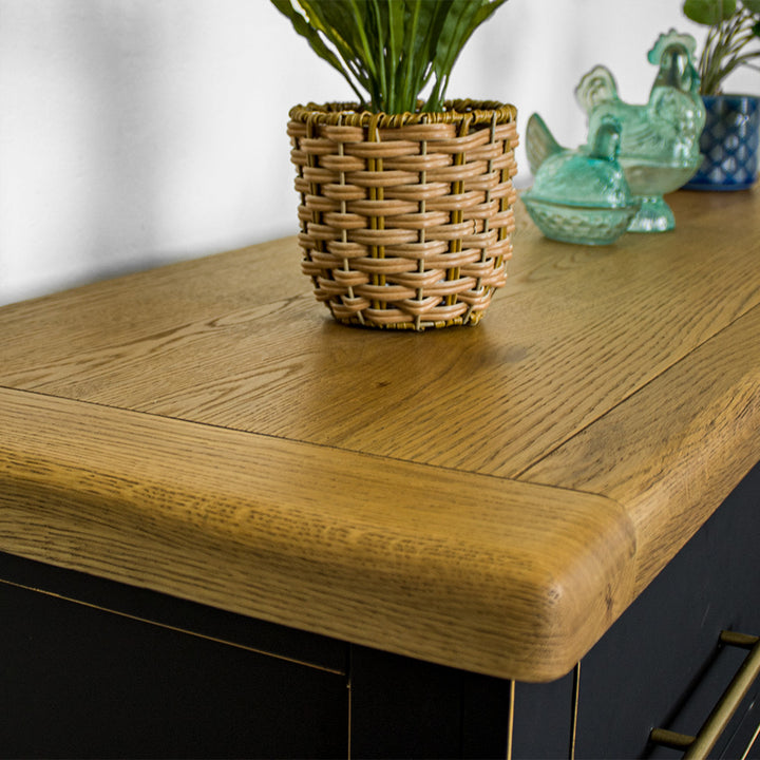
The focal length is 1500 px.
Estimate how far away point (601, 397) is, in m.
0.91
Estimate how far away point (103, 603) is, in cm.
84.9
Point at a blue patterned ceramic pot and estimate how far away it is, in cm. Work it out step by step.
Position in the image: (728, 144)
Edge pixels: (720, 189), (738, 95)
Size in pixels = sqrt((738 - 720)**2 + (189 - 95)**2) = 96 px
Actual size ~ 11.0 cm
Distance = focal length * actual size / size in pixels = 1500 * 11.0 / 96 = 171.9 cm
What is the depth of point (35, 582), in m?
0.86
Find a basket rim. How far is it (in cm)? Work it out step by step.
Position in the image: (405, 118)
Edge pixels: (289, 114), (515, 112)
Size in pixels = sqrt((515 - 289)**2 + (114 - 112)**2) = 226 px
Actual size ~ 15.1 cm
Distance = focal length * actual size / size in pixels = 1500 * 15.1 / 226 = 100.2 cm
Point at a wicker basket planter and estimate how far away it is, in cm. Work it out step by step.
Position in the image: (404, 210)
Edge pixels: (352, 105), (451, 324)
Size in pixels = sqrt((451 - 352)**2 + (324 - 105)**2) = 240 px
Actual size ~ 16.1 cm
Distance = focal length * actual size / size in pixels = 1500 * 16.1 / 240 = 100.6 cm
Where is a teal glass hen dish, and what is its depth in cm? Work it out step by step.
Position in the image: (644, 129)
Edge pixels: (629, 230), (678, 34)
Size in pixels = sqrt((678 - 629)**2 + (230 - 34)**2) = 202 px
Actual size ~ 19.9 cm
Distance = focal length * actual size / size in pixels = 1500 * 19.9 / 202 = 147.8 cm
